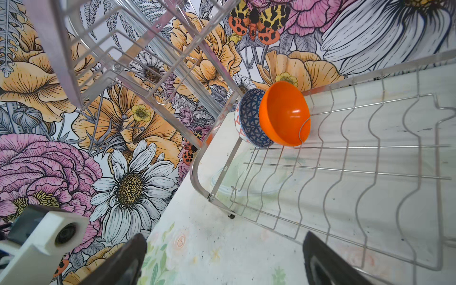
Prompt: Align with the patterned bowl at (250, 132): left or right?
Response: My answer: right.

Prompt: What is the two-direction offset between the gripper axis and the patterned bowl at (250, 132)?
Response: Shift 0.056 metres to the right and 0.020 metres down.

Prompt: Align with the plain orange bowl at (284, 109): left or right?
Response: My answer: right.

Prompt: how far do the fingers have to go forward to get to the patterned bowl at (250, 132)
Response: Close to 0.226 metres.

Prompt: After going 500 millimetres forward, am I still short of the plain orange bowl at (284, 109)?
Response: No

